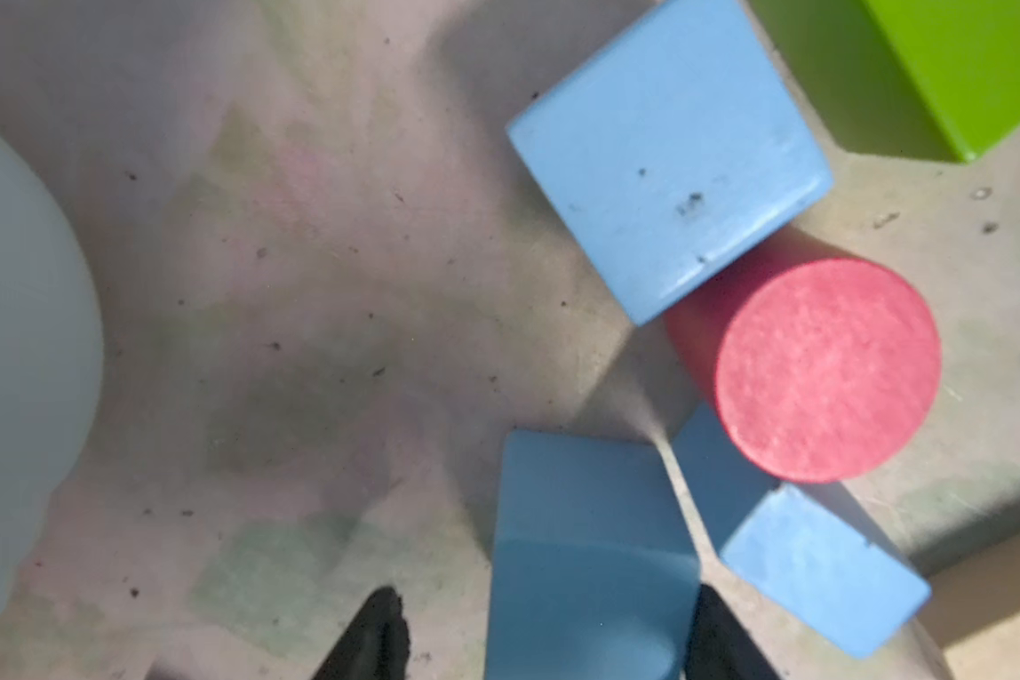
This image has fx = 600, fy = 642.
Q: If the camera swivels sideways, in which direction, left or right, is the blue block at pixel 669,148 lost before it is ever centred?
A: left
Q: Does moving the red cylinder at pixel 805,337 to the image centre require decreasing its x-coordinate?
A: yes
